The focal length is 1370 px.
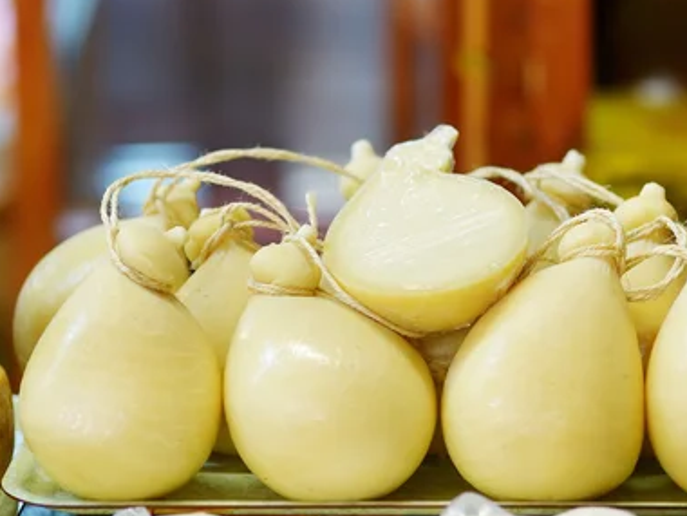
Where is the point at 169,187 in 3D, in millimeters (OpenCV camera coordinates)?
(-166, -67, 1302)

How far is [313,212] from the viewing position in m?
1.17

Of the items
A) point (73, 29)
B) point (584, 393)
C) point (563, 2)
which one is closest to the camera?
point (584, 393)

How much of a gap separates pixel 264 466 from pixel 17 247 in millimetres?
2650

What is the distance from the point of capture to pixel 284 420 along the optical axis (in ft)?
3.46

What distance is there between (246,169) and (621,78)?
110 cm

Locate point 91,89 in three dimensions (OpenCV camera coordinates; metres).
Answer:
(-0.72, -0.48, 3.90)

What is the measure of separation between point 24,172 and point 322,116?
1.00m

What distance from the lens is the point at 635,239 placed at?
1.18 meters

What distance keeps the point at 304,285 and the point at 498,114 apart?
2147mm

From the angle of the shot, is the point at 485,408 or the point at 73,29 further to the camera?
the point at 73,29

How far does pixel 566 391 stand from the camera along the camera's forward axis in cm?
104

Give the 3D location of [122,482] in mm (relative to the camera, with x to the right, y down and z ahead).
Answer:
(-174, 176, 1074)

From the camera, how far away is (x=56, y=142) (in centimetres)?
361

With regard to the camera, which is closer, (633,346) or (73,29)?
(633,346)

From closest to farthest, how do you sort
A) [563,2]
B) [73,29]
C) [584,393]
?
[584,393] → [563,2] → [73,29]

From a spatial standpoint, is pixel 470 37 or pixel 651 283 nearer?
pixel 651 283

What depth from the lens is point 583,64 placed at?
292 cm

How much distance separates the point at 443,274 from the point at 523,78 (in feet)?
7.04

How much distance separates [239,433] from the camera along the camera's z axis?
1.09 meters

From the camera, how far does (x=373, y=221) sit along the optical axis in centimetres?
112

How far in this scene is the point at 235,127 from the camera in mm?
4150

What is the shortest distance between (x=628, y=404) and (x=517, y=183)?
0.32 meters
